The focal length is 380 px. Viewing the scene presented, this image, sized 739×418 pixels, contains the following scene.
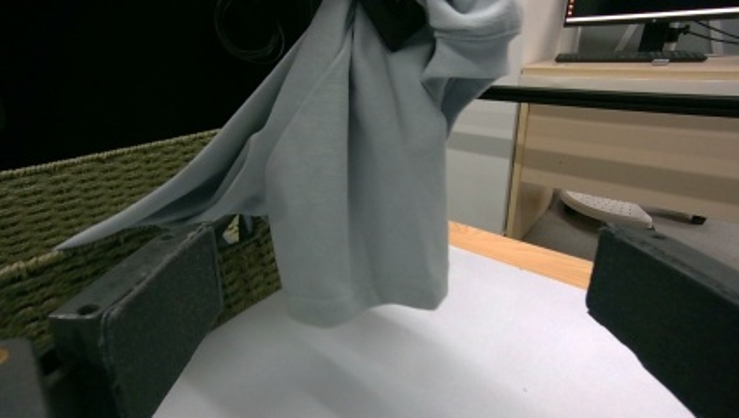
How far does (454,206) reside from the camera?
1655mm

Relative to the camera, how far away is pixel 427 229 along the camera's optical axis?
207 mm

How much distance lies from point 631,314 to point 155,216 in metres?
0.28

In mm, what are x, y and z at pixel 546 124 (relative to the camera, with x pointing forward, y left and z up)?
(1326, -624, 295)

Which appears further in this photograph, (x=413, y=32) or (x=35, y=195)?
(x=35, y=195)

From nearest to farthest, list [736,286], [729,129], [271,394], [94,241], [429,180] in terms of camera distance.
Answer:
1. [736,286]
2. [429,180]
3. [94,241]
4. [271,394]
5. [729,129]

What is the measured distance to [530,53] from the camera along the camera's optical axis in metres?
1.32

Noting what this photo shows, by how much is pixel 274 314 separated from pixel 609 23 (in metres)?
1.68

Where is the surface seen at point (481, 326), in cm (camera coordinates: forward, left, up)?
(33.3, -10.0, -10.4)

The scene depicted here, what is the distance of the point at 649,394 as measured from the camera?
26.4 cm

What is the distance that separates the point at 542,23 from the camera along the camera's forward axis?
1347mm

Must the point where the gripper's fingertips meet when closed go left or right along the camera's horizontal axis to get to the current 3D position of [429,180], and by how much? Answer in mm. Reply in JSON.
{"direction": "right", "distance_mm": 23}

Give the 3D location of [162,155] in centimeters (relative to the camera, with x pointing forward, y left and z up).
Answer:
(51.6, 28.2, 7.2)

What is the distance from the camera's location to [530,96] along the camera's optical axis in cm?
103.7

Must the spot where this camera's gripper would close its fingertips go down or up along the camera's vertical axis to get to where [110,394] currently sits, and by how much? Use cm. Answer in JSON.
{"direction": "down", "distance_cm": 2.2}

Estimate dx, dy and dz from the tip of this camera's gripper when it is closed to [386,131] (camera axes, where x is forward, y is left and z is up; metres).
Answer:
(0.081, 0.000, 0.046)

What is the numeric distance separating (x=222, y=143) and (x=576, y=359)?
12.09 inches

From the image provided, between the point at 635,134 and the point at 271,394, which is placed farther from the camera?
the point at 635,134

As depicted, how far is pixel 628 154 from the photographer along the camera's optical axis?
3.944 feet

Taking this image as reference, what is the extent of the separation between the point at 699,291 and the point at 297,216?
0.549ft

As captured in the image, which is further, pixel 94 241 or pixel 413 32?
pixel 94 241

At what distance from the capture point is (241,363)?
307 millimetres

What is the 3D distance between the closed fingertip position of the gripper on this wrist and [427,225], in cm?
9.7

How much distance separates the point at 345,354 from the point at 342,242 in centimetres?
14.6

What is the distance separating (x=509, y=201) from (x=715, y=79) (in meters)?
0.69

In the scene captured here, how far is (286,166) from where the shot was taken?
0.644 feet

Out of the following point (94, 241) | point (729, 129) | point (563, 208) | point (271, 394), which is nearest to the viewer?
point (94, 241)
